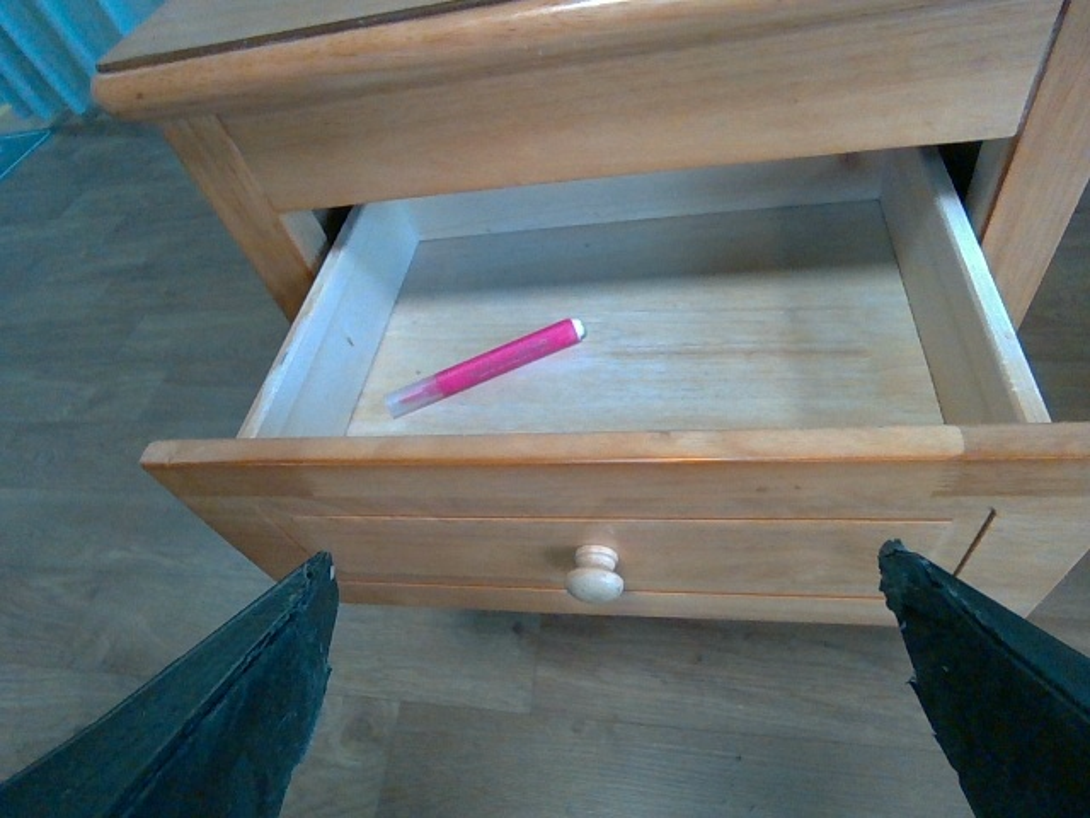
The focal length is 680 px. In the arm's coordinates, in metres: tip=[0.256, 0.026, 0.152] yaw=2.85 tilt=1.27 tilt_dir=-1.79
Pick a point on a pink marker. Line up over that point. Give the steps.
Pink marker: pixel (487, 368)
Where the gripper would land: below the image
Error right in the image ≈ -0.089 m
Error up in the image ≈ 0.254 m
Image right, in the arm's axes = (cos(yaw), sin(yaw)) = (cos(2.85), sin(2.85)) = (-0.958, 0.287)
Image up, in the arm's axes = (-sin(yaw), cos(yaw)) = (-0.287, -0.958)
Move = error right × image right + error up × image up = -0.089 × (-0.958, 0.287) + 0.254 × (-0.287, -0.958) = (0.012, -0.269) m
New position = tip + move = (0.256, 0.026) + (0.012, -0.269) = (0.268, -0.243) m
Distance to move = √(0.012² + (-0.269)²) = 0.269 m
Lined up to begin with (within 0.02 m)? 0.269 ≥ 0.02, so no
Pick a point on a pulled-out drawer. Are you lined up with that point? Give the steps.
Pulled-out drawer: pixel (564, 445)
Where the gripper would land: below the image
Error right in the image ≈ -0.024 m
Error up in the image ≈ 0.108 m
Image right, in the arm's axes = (cos(yaw), sin(yaw)) = (cos(2.85), sin(2.85)) = (-0.958, 0.287)
Image up, in the arm's axes = (-sin(yaw), cos(yaw)) = (-0.287, -0.958)
Move = error right × image right + error up × image up = -0.024 × (-0.958, 0.287) + 0.108 × (-0.287, -0.958) = (-0.008, -0.110) m
New position = tip + move = (0.256, 0.026) + (-0.008, -0.110) = (0.248, -0.084) m
Distance to move = √((-0.008)² + (-0.110)²) = 0.110 m
Lined up (within 0.02 m)? 0.110 ≥ 0.02, so no
